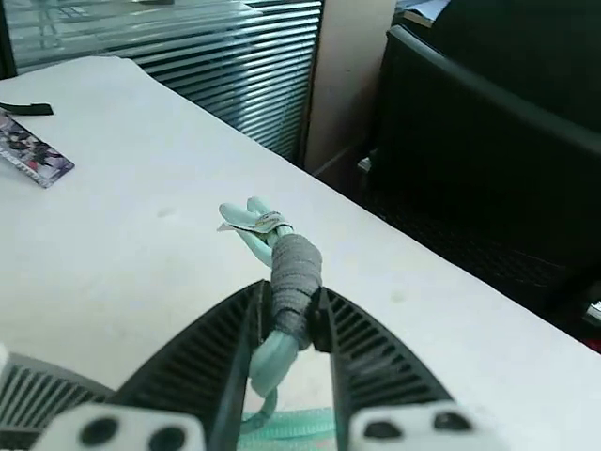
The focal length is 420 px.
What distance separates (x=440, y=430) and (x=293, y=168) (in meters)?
0.56

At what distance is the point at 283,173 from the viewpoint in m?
0.61

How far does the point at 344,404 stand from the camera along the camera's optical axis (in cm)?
8.5

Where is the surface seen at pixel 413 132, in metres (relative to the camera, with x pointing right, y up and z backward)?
(0.188, 0.169, -0.766)

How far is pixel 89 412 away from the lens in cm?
7.3

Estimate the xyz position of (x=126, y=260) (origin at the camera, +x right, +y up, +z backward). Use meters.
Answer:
(-0.187, -0.036, -0.432)

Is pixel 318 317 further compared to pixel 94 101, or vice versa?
pixel 94 101

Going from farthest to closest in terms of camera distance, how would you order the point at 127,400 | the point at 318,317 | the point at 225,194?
1. the point at 225,194
2. the point at 318,317
3. the point at 127,400

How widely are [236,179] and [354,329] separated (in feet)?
1.58

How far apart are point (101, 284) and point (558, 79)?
68.7cm

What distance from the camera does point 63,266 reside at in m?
0.41

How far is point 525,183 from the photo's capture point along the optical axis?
0.68 m

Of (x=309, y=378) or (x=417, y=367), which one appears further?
(x=309, y=378)

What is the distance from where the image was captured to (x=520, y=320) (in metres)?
0.49

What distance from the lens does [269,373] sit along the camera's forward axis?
12.4 centimetres

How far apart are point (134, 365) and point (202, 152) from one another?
0.33 meters

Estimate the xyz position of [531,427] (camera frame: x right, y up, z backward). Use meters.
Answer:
(0.209, -0.190, -0.400)

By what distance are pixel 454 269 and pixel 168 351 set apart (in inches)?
19.21

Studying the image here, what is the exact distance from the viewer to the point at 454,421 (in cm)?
7.5

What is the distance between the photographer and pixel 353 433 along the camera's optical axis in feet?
0.24

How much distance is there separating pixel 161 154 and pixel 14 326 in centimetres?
28.8

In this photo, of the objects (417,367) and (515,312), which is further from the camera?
(515,312)

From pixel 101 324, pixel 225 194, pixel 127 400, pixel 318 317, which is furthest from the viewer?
pixel 225 194
